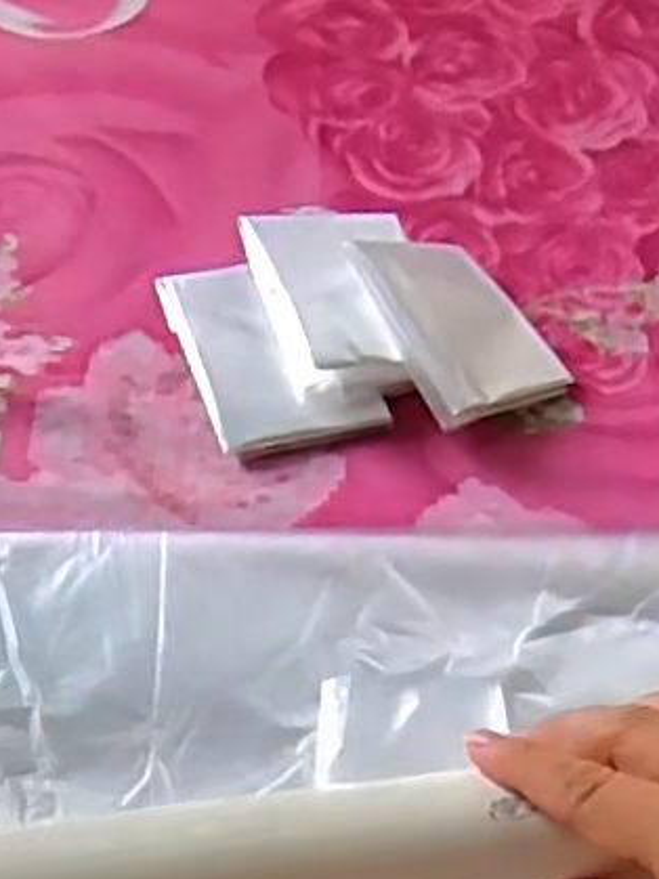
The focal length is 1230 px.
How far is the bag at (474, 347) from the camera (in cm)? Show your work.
Opposite edges: (353, 245), (572, 383)
True size ~ 10.0 cm
Size in pixels = sqrt((572 - 353)**2 + (383 - 245)**2) = 259 px
Distance = focal length * true size / size in pixels = 1230 * 10.0 / 259 = 47.5 cm
